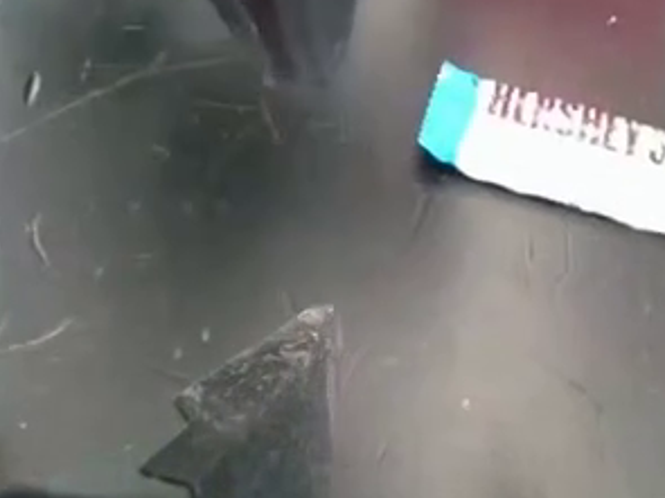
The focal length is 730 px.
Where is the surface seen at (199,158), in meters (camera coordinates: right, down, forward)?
(-0.034, -0.024, 0.200)

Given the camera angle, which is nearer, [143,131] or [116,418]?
[116,418]

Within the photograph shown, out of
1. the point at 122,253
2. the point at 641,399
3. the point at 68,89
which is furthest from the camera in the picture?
the point at 68,89

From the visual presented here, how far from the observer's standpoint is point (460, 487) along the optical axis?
0.525 ft

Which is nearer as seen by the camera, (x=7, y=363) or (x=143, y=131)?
(x=7, y=363)

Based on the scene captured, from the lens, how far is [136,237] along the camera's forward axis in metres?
0.189

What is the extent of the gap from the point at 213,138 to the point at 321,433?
0.399 feet

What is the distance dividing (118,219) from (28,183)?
0.026 m

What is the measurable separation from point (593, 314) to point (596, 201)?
1.27 inches

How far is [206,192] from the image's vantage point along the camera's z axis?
0.639 ft

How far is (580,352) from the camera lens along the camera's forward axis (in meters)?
0.173

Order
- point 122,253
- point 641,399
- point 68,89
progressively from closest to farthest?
point 641,399 < point 122,253 < point 68,89

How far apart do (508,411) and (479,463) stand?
0.045 feet

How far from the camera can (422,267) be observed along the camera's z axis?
0.604 feet

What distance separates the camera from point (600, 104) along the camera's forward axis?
0.206m

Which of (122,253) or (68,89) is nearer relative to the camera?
(122,253)

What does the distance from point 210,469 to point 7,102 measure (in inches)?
6.82

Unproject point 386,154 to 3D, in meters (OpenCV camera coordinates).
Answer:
(0.015, -0.026, 0.200)

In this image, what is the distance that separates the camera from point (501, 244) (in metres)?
0.186

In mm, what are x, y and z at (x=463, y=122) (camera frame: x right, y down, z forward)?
(36, -35, 198)

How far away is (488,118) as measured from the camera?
0.203 meters

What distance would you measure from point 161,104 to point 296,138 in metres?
0.038

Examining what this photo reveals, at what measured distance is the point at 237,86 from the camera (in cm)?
21.0
